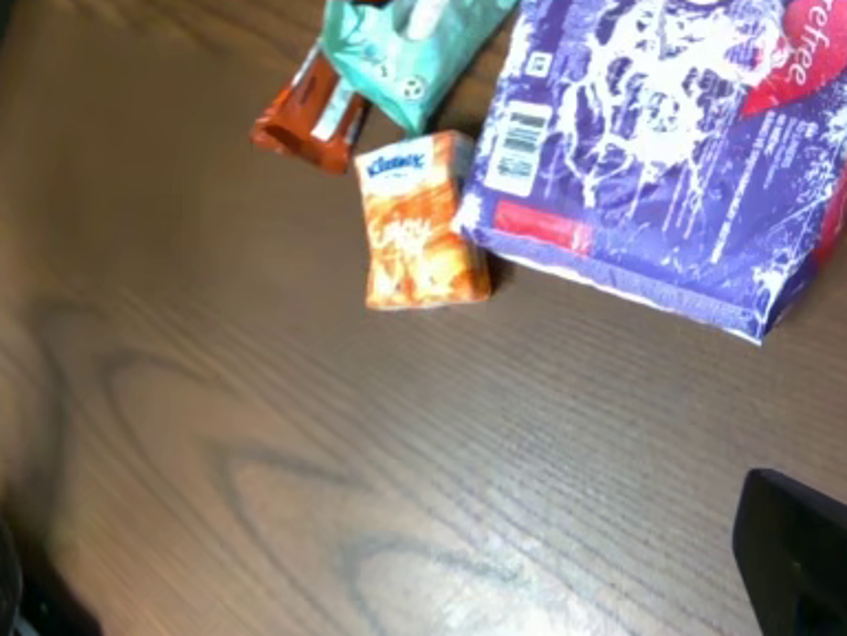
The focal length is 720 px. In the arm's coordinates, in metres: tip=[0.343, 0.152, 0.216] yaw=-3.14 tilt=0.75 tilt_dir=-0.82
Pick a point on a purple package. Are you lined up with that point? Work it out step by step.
Purple package: pixel (716, 36)
Going straight down, the gripper lands at: (657, 425)
Gap right in the picture ≈ 0.032 m
Gap up in the picture ≈ 0.125 m
Picture right, in the arm's axes = (cos(yaw), sin(yaw)) = (cos(-3.14), sin(-3.14)) = (-1.000, -0.002)
Picture up, in the arm's axes = (-sin(yaw), cos(yaw)) = (0.002, -1.000)
Move = gap right × picture right + gap up × picture up = 0.032 × (-1.000, -0.002) + 0.125 × (0.002, -1.000) = (-0.032, -0.125) m
Target = tip + move = (0.343, 0.152) + (-0.032, -0.125) = (0.311, 0.027) m
Length of the move = √((-0.032)² + (-0.125)²) = 0.129 m
Lined up (within 0.02 m)? 0.129 ≥ 0.02, so no
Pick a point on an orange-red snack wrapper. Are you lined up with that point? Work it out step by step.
Orange-red snack wrapper: pixel (427, 262)
Going straight down, the gripper lands at: (657, 425)
Gap right in the picture ≈ -0.084 m
Gap up in the picture ≈ 0.066 m
Picture right, in the arm's axes = (cos(yaw), sin(yaw)) = (cos(-3.14), sin(-3.14)) = (-1.000, -0.002)
Picture up, in the arm's axes = (-sin(yaw), cos(yaw)) = (0.002, -1.000)
Move = gap right × picture right + gap up × picture up = -0.084 × (-1.000, -0.002) + 0.066 × (0.002, -1.000) = (0.084, -0.066) m
Target = tip + move = (0.343, 0.152) + (0.084, -0.066) = (0.427, 0.086) m
Length of the move = √(0.084² + (-0.066)²) = 0.107 m
Lined up (within 0.02 m)? 0.107 ≥ 0.02, so no
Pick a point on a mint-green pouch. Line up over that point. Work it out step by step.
Mint-green pouch: pixel (401, 47)
Going straight down, the gripper lands at: (657, 425)
Gap right in the picture ≈ -0.090 m
Gap up in the picture ≈ 0.158 m
Picture right, in the arm's axes = (cos(yaw), sin(yaw)) = (cos(-3.14), sin(-3.14)) = (-1.000, -0.002)
Picture up, in the arm's axes = (-sin(yaw), cos(yaw)) = (0.002, -1.000)
Move = gap right × picture right + gap up × picture up = -0.090 × (-1.000, -0.002) + 0.158 × (0.002, -1.000) = (0.090, -0.158) m
Target = tip + move = (0.343, 0.152) + (0.090, -0.158) = (0.433, -0.006) m
Length of the move = √(0.090² + (-0.158)²) = 0.182 m
Lined up already (within 0.02 m)? 0.182 ≥ 0.02, so no
